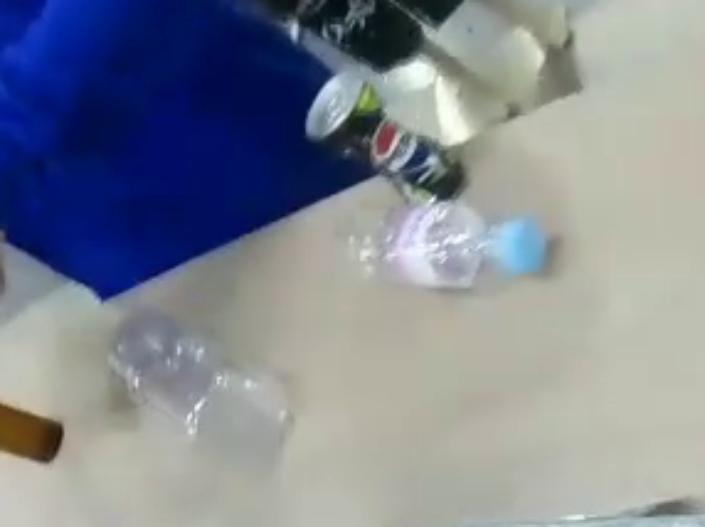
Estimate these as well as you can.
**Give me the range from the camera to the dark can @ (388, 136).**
59.2 cm.

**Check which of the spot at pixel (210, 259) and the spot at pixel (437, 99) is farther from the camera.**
The spot at pixel (437, 99).

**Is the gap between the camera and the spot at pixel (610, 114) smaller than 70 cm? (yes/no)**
Yes.

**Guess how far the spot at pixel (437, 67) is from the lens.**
200.0 cm.

